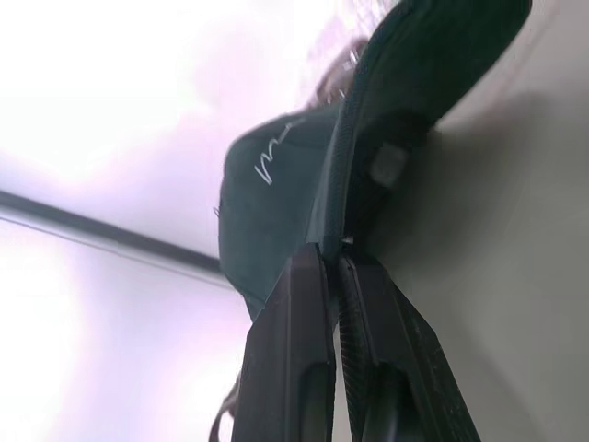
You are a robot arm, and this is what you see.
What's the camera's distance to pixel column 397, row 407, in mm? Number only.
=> 61
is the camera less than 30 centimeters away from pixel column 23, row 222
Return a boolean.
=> false
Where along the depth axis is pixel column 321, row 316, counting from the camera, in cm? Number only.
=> 6.7
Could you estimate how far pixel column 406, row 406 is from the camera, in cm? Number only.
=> 6.0
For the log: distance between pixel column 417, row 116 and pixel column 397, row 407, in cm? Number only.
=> 15.3
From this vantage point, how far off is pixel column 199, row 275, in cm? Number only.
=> 85.9
